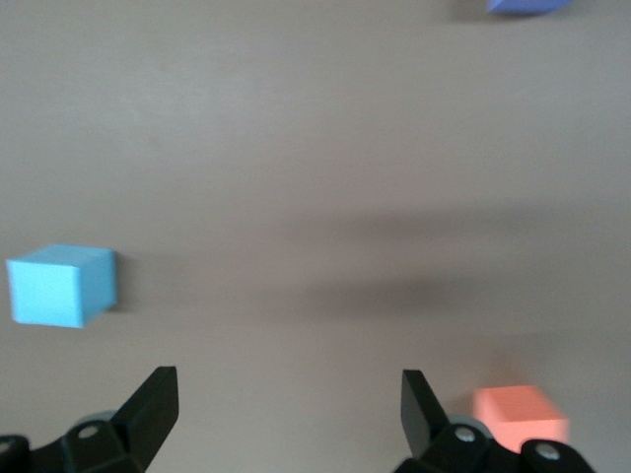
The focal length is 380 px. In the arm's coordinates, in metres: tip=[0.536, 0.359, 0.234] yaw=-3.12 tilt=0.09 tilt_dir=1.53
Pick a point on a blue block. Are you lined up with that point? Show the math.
Blue block: at (62, 285)
Spot straight below the gripper: (306, 249)
Error right in the image ~ -0.216 m
Error up in the image ~ -0.015 m
Image right, in the arm's axes = (cos(yaw), sin(yaw)) = (cos(-3.12), sin(-3.12)) = (-1.000, -0.022)
Image up, in the arm's axes = (-sin(yaw), cos(yaw)) = (0.022, -1.000)
Move = error right * image right + error up * image up = -0.216 * (-1.000, -0.022) + (-0.015) * (0.022, -1.000) = (0.216, 0.020) m
New position = tip + move = (0.536, 0.359) + (0.216, 0.020) = (0.752, 0.379) m
Length of the move = sqrt(0.216**2 + 0.020**2) = 0.217 m
Lined up (within 0.02 m)? 0.217 >= 0.02, so no
